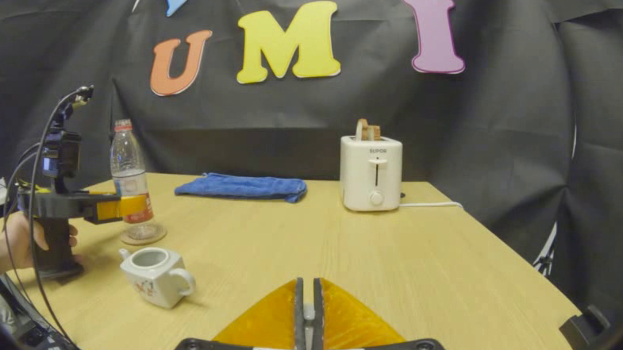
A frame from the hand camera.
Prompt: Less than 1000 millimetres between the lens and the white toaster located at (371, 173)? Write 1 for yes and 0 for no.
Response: 1

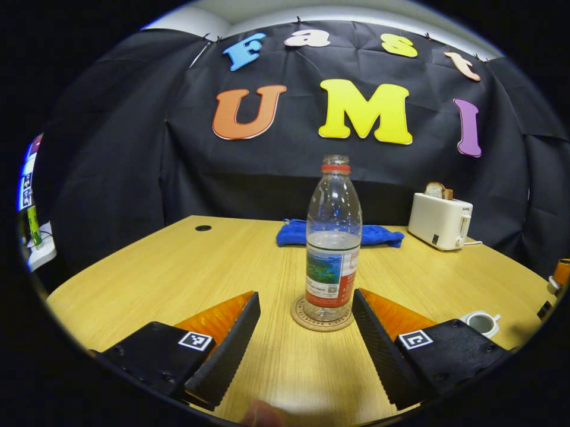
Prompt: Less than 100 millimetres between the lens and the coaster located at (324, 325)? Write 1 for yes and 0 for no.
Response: 0

